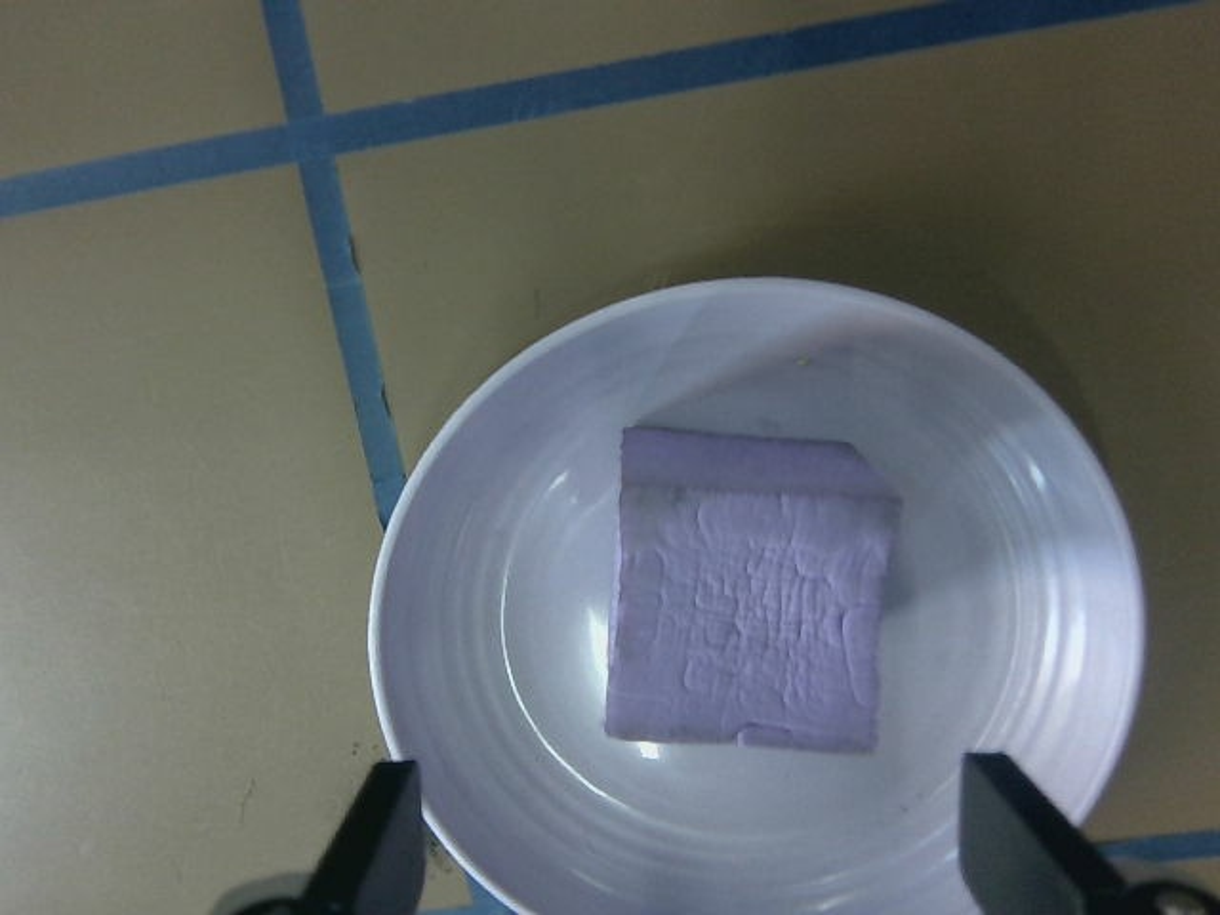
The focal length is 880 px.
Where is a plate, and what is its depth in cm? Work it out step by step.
Location: (1015, 605)
Edge pixels: (372, 596), (1140, 596)
Span in the image = 1140 - 372 = 768 px
Real span ~ 19.8 cm
Depth = focal length * real span / span in the image = 880 * 19.8 / 768 = 22.7 cm
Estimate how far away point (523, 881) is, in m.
0.252
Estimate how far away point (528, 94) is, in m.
0.236
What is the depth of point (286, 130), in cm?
24.2
